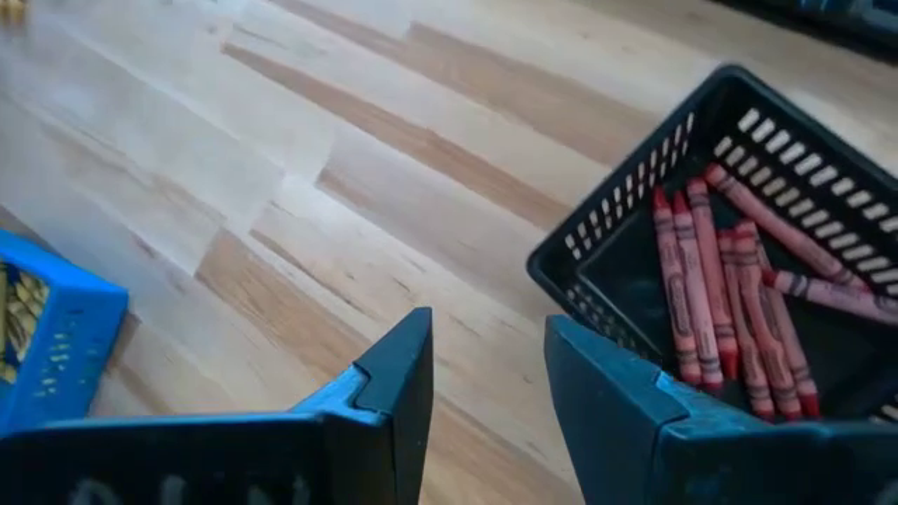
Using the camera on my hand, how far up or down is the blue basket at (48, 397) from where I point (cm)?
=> 11.4 down
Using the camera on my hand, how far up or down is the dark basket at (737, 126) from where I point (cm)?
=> 3.9 up
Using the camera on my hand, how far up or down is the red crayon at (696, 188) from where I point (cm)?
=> 0.9 up
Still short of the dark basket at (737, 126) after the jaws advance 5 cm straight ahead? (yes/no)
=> yes
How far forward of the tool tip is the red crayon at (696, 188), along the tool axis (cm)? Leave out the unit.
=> 11.4
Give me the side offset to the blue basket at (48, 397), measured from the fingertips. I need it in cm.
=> 24.7 left
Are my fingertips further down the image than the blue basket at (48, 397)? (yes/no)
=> no
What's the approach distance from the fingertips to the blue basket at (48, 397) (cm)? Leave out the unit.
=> 11.8
